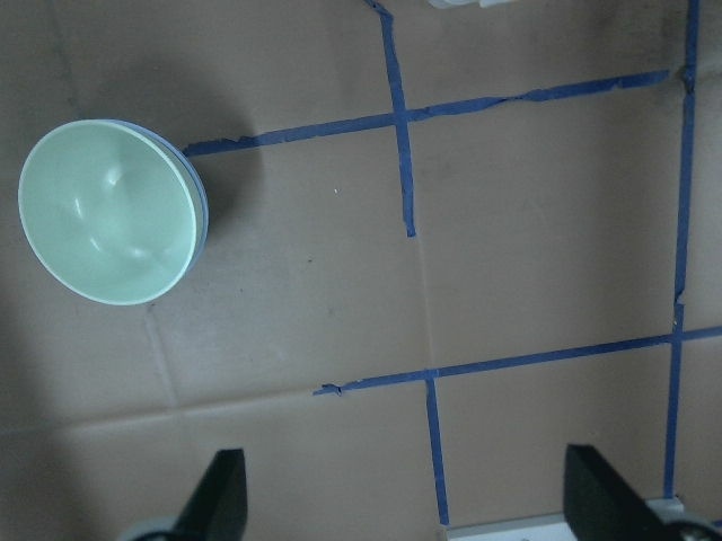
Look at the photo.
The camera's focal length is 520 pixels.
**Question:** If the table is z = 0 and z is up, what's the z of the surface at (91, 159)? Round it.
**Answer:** 2 cm.

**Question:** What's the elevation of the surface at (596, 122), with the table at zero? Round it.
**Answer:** 0 cm.

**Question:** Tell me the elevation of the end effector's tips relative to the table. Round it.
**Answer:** 31 cm.

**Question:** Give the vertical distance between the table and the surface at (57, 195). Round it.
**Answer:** 3 cm.

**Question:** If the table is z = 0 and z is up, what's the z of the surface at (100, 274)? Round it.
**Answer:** 4 cm.

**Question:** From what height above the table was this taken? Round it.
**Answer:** 44 cm.

